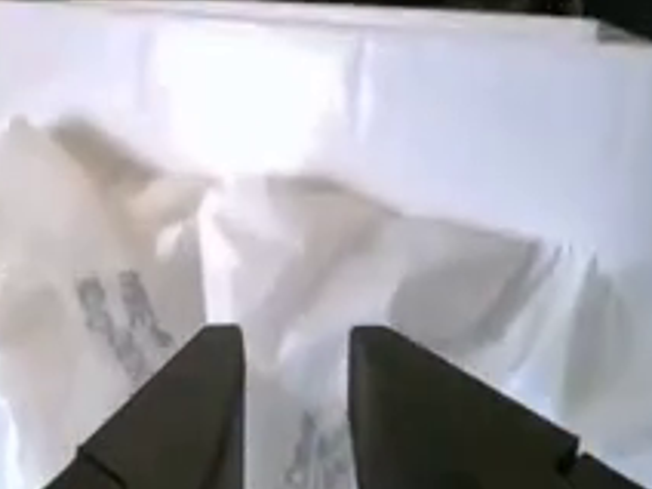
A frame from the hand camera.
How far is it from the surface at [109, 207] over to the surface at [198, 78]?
3.5 cm
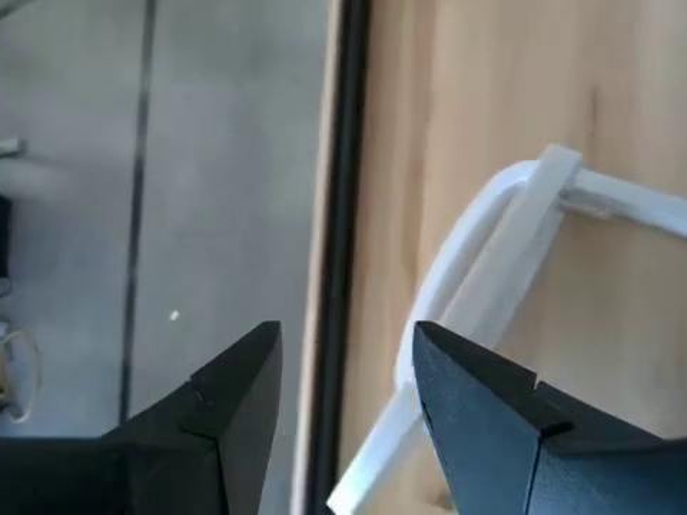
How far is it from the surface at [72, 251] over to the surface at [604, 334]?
233.0 cm
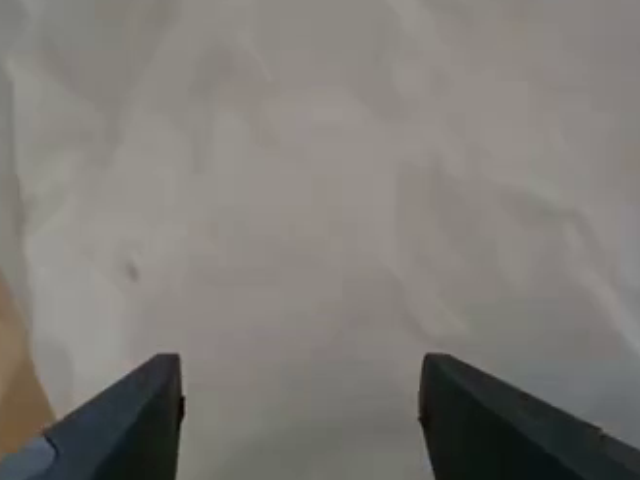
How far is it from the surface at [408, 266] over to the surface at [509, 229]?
3.0 cm
